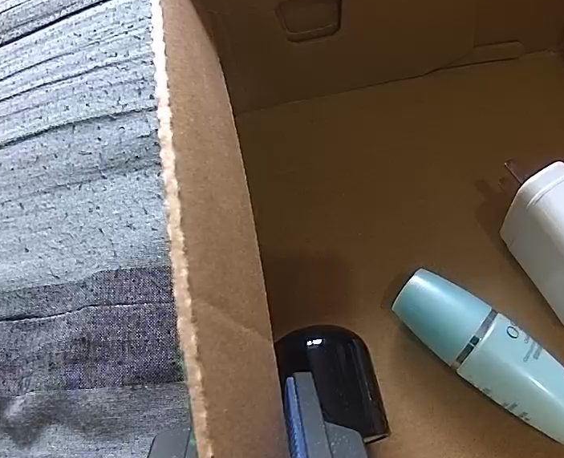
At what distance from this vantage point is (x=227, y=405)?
0.08 meters

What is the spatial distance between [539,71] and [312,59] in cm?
13.0

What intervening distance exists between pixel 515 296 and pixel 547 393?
49 mm

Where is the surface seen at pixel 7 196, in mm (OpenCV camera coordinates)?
(-153, -20, 245)

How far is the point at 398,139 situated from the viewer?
228mm

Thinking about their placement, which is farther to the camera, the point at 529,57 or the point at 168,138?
the point at 529,57

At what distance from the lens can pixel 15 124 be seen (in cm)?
27.7

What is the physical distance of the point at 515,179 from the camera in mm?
210

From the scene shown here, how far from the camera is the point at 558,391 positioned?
0.14m

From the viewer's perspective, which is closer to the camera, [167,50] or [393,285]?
[167,50]

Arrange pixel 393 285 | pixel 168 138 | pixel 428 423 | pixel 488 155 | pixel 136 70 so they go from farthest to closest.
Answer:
1. pixel 136 70
2. pixel 488 155
3. pixel 393 285
4. pixel 428 423
5. pixel 168 138

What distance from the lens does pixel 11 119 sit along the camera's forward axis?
281 mm

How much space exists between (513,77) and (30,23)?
361mm

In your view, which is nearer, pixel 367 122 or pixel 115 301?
pixel 115 301

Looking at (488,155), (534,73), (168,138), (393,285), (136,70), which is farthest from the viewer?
(136,70)

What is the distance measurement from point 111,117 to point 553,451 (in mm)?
271

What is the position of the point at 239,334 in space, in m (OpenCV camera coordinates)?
(-0.008, 0.021, 0.096)

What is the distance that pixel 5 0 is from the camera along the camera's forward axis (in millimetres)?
385

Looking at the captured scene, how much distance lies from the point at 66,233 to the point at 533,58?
270 millimetres

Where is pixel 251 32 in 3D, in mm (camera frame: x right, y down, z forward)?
(-13, -89, 210)

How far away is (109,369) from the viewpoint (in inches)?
7.28

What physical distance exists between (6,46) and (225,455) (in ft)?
1.27

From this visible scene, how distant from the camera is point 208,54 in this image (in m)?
0.16
